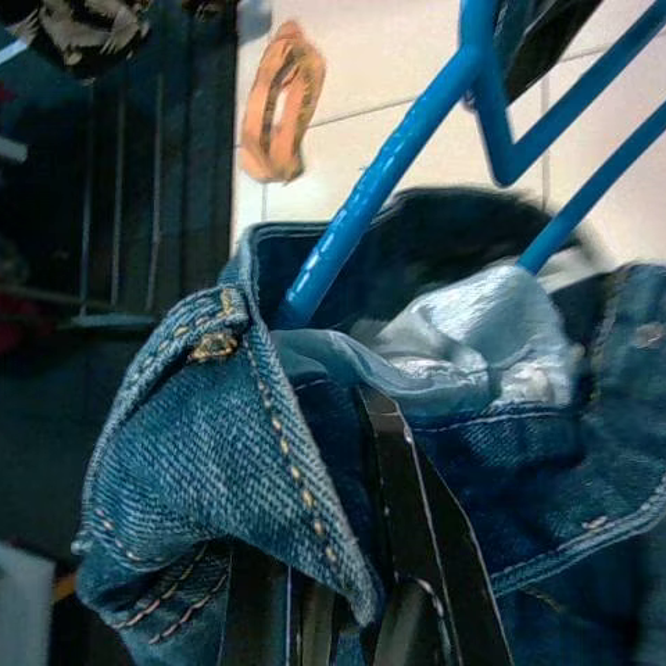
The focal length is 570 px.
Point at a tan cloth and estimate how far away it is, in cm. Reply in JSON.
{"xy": [290, 68], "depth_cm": 116.7}
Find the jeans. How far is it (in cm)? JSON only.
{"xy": [232, 436], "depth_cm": 6.7}
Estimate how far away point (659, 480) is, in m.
0.132
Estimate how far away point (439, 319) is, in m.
0.175
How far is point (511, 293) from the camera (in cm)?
16.2
